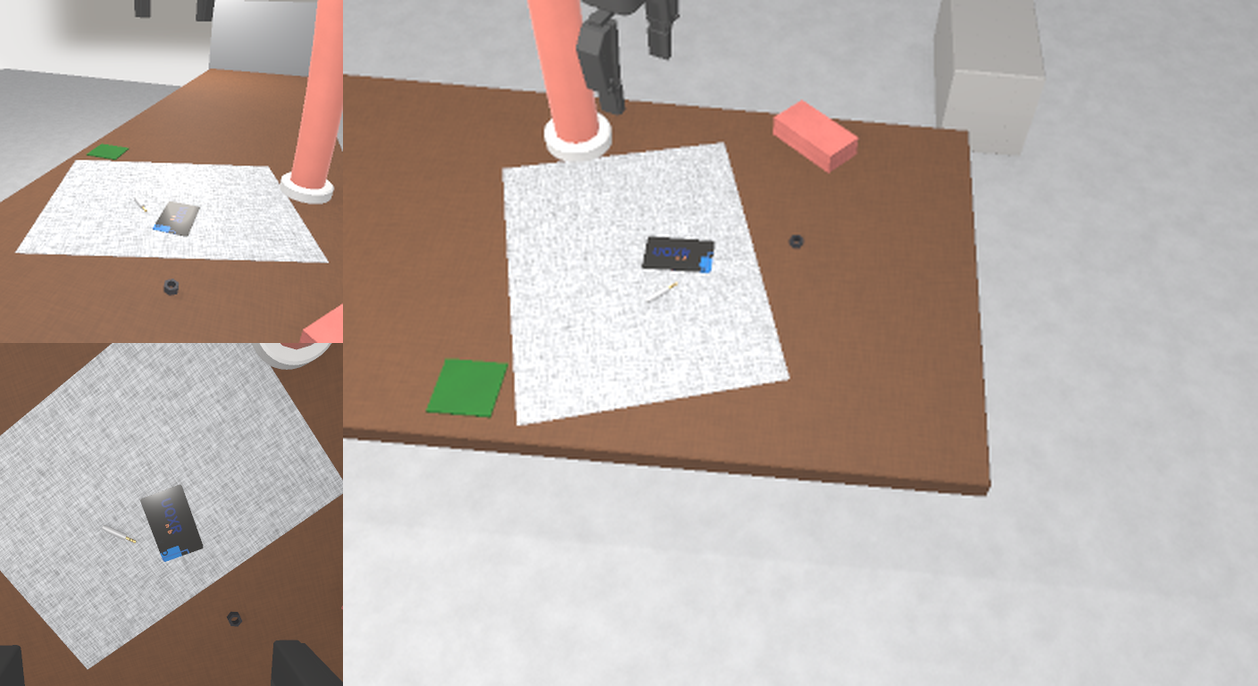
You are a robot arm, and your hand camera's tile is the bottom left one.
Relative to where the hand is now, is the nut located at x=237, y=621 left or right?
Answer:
right
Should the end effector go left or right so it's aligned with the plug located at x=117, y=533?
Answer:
left
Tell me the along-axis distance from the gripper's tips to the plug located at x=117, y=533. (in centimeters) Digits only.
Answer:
27.2
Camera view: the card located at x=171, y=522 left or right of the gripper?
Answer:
right
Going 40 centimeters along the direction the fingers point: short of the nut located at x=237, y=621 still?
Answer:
No.
